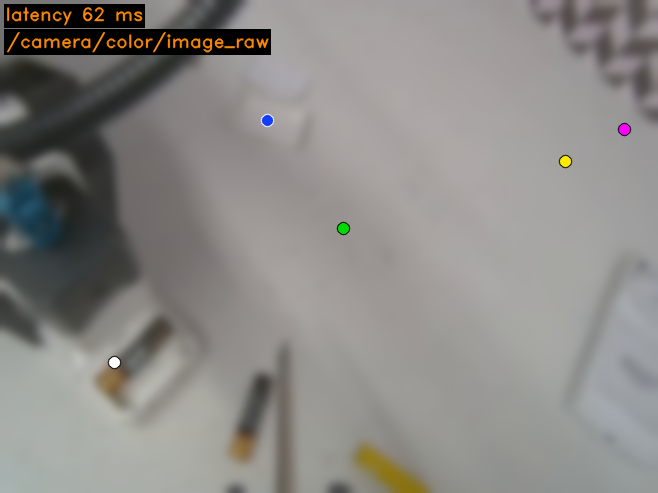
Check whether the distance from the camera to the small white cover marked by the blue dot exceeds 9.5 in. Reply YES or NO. YES
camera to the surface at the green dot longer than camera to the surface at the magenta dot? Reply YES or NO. NO
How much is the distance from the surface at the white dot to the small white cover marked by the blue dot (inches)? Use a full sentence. Between the surface at the white dot and the small white cover marked by the blue dot, the distance is 8.0 in.
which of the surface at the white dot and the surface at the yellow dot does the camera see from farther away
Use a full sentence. Between the surface at the white dot and the surface at the yellow dot, the one lying at greater depth is the surface at the yellow dot.
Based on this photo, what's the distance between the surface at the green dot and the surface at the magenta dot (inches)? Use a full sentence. The direct distance between the surface at the green dot and the surface at the magenta dot works out to 12.4 in.
